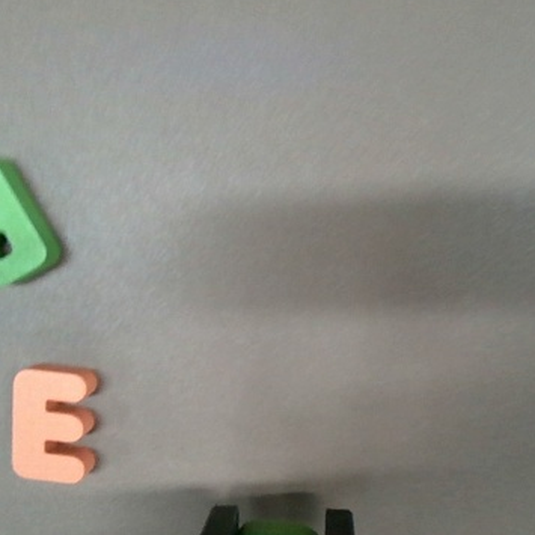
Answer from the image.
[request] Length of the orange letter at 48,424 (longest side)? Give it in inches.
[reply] roughly 1.3 inches
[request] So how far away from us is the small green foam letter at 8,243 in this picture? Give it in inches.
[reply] roughly 6.2 inches
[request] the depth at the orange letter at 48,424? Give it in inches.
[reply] roughly 6.2 inches
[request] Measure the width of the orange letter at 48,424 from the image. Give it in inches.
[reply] roughly 0.8 inches
